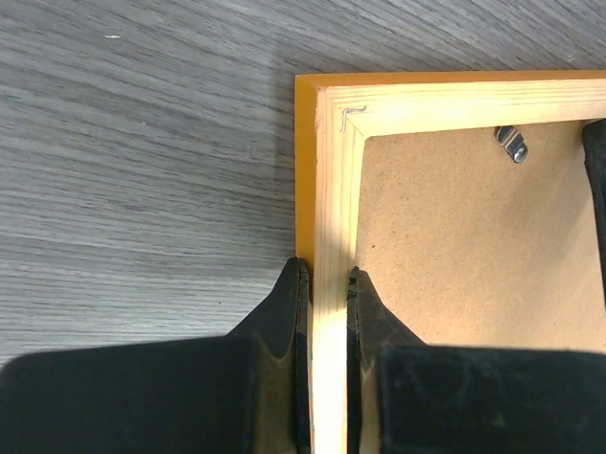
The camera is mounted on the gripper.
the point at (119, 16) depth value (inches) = 4.1
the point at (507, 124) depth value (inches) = 5.3
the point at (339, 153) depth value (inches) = 4.7
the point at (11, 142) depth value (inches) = 4.3
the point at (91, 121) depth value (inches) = 4.4
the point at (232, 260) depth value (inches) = 5.8
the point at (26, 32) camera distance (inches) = 3.9
